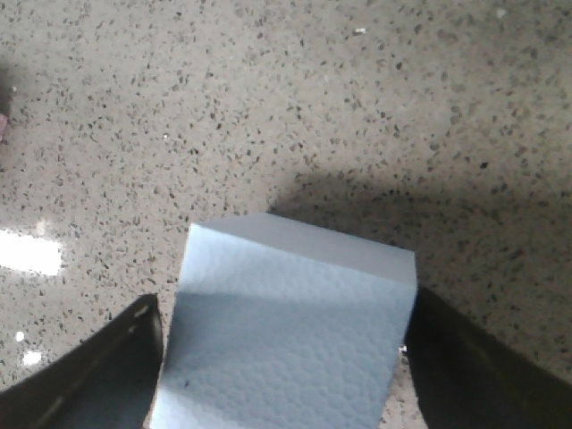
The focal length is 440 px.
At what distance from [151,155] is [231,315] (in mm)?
111

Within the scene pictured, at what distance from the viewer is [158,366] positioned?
112 millimetres

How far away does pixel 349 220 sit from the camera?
16.6 centimetres

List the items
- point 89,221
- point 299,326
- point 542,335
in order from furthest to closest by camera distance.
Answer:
1. point 89,221
2. point 542,335
3. point 299,326

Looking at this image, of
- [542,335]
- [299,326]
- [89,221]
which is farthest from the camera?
[89,221]

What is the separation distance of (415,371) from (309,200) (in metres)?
0.077

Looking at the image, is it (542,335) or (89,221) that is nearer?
(542,335)

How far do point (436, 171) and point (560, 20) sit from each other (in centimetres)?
6.2

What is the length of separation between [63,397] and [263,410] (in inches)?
1.68

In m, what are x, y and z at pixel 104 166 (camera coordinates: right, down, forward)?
(-0.079, -0.017, 0.195)

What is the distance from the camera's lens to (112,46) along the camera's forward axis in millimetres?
193

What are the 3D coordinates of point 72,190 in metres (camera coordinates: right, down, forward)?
(-0.095, -0.006, 0.200)

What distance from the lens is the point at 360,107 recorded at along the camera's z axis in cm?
16.4

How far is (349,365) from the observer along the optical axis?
0.092 m

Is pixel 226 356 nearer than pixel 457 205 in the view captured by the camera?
Yes

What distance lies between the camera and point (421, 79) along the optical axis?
0.158 meters

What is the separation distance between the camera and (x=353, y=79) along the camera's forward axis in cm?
16.4

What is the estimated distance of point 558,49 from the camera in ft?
0.478

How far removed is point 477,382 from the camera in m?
0.081

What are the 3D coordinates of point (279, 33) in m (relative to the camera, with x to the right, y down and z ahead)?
(-0.002, -0.066, 0.172)

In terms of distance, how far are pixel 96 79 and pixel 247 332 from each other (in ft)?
0.489

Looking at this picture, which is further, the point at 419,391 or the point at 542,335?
the point at 542,335
